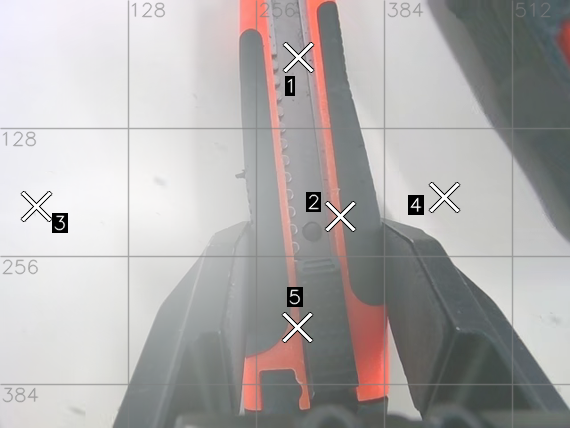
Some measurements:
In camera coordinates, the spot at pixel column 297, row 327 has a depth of 8.5 cm.
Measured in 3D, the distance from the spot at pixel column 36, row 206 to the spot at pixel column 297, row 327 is 8.2 cm.
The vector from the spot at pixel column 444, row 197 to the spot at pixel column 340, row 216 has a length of 4.0 cm.
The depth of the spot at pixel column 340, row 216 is 8.9 cm.
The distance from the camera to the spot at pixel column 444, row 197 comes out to 10.8 cm.
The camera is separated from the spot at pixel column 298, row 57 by 9.9 cm.
